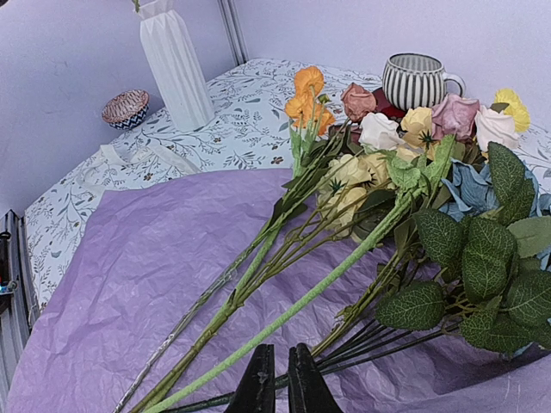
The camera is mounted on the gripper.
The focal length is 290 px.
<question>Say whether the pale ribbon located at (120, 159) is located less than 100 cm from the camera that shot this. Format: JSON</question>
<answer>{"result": true}</answer>
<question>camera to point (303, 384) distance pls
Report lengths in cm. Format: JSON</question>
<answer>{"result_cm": 6.6}</answer>
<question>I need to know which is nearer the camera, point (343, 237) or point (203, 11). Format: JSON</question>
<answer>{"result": "point (343, 237)"}</answer>
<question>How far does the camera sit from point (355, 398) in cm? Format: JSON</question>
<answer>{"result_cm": 17.4}</answer>
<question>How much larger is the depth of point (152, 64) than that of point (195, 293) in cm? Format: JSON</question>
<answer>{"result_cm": 14.3}</answer>
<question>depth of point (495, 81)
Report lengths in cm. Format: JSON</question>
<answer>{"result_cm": 36.4}</answer>
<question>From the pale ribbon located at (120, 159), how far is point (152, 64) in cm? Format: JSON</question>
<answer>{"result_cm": 18.9}</answer>
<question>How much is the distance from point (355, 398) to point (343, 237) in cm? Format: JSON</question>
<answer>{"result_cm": 13.9}</answer>
